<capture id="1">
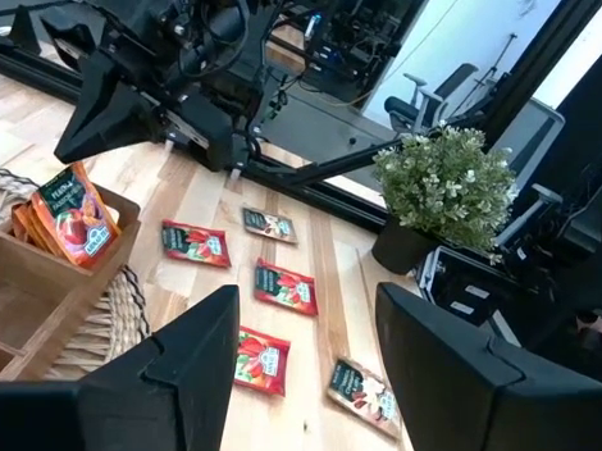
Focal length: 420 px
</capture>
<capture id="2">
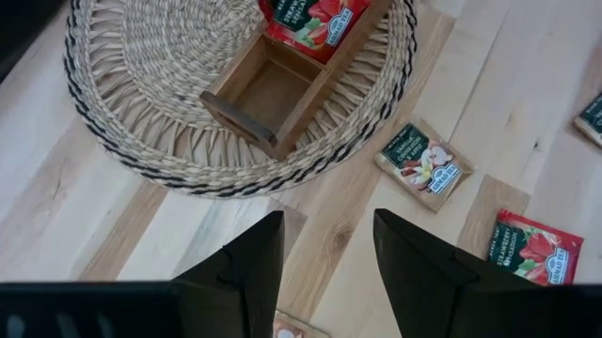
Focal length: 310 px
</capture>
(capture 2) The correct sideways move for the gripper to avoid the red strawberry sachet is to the left.
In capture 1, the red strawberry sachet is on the left.
